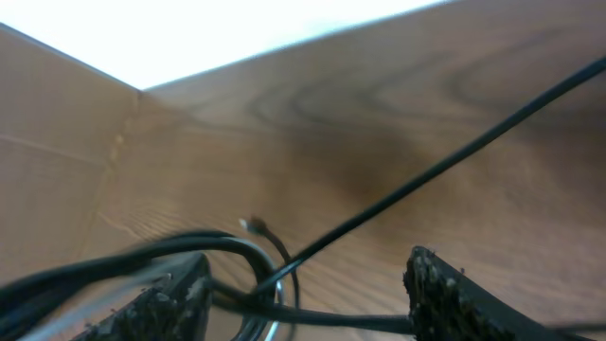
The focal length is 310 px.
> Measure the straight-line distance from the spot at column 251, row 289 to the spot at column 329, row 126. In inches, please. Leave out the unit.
8.6
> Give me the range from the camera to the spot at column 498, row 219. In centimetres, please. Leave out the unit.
23.7
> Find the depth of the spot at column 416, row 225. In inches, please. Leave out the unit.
10.8
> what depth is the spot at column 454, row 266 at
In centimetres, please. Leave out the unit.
24.6
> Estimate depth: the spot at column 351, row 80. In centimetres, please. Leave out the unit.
37.4
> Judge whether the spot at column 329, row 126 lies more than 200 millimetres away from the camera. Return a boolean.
true
